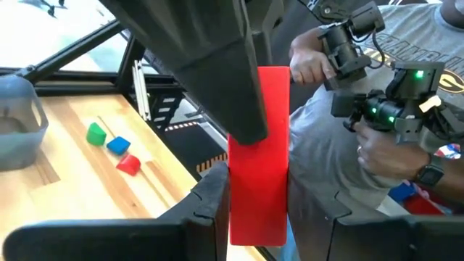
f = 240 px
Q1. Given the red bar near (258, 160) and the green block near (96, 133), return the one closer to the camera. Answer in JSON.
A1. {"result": "red bar"}

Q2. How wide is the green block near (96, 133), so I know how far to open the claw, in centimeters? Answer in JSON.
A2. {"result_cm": 3.3}

